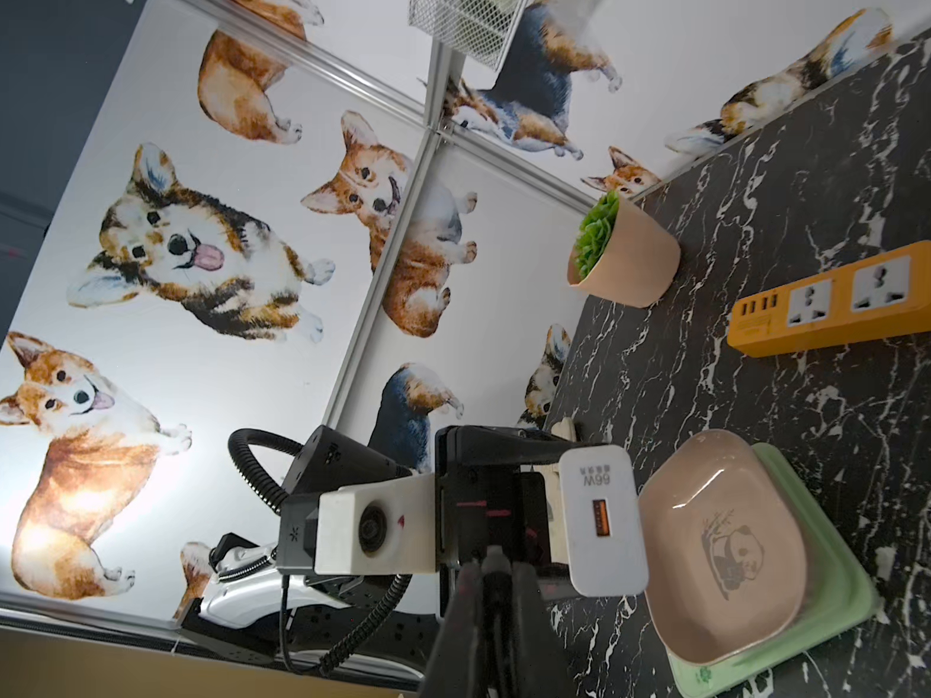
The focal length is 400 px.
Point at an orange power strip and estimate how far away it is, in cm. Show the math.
Pixel: (889, 295)
Endpoints: (841, 267), (853, 342)
Apparent size = √((853 - 841)² + (342 - 267)²) = 76 px
Physical size ≈ 5.6 cm
Distance = focal length × physical size / apparent size = 400 × 5.6 / 76 = 29.5 cm
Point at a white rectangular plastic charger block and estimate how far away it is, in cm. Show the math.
Pixel: (597, 477)
Endpoints: (565, 525), (639, 518)
Apparent size = √((639 - 565)² + (525 - 518)²) = 74 px
Physical size ≈ 2.8 cm
Distance = focal length × physical size / apparent size = 400 × 2.8 / 74 = 15.1 cm
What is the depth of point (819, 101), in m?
0.428
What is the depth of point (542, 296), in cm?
90.4
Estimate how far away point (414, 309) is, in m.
0.843
